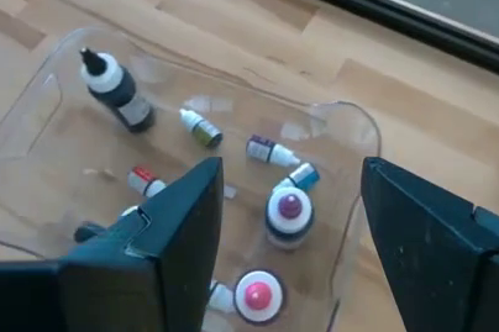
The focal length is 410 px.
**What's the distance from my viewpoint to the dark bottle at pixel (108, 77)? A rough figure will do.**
approximately 0.31 meters

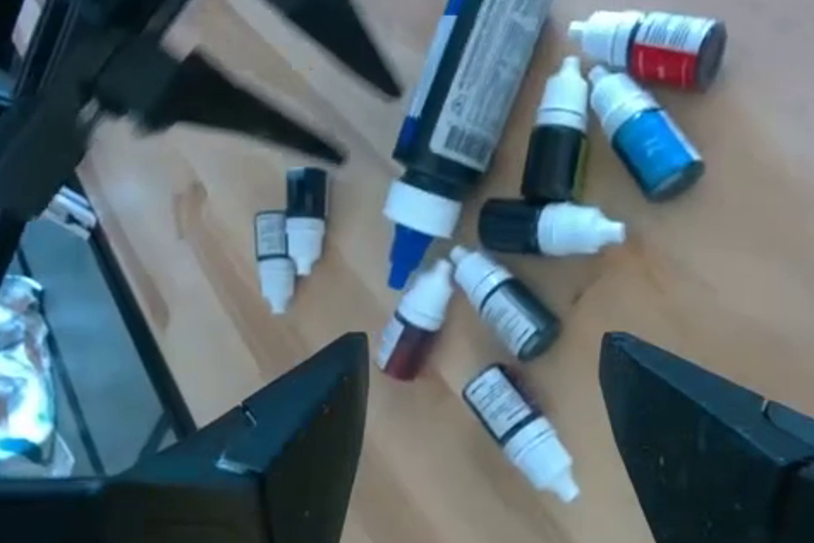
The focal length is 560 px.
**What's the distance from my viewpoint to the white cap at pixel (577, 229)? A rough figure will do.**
approximately 0.18 meters

